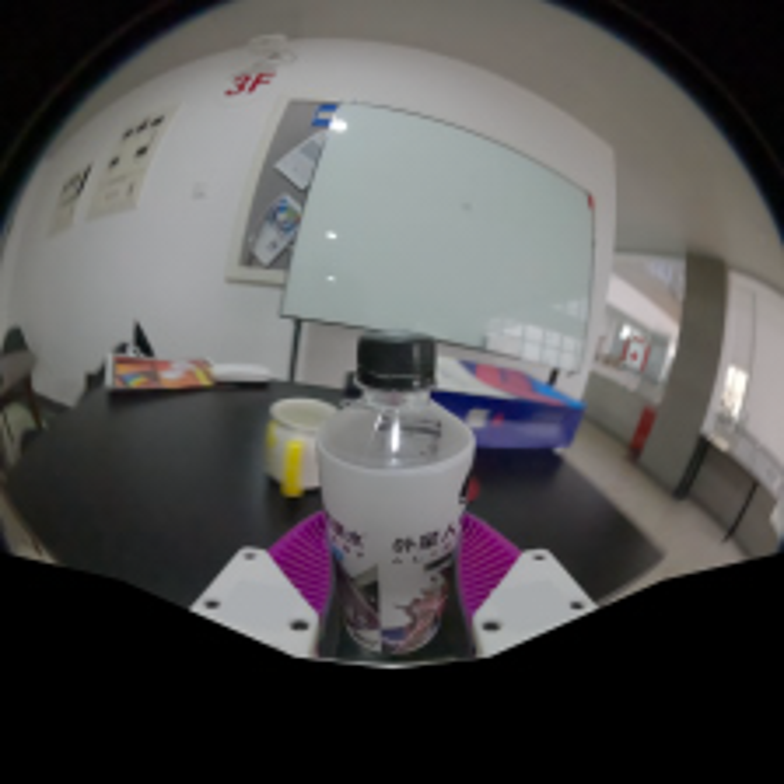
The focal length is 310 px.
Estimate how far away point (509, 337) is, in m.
1.077
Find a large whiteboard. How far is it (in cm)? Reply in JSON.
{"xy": [446, 232], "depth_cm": 94.4}
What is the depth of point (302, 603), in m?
0.073
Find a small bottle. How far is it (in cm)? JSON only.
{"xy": [393, 463], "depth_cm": 9.1}
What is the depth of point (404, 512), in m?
0.094
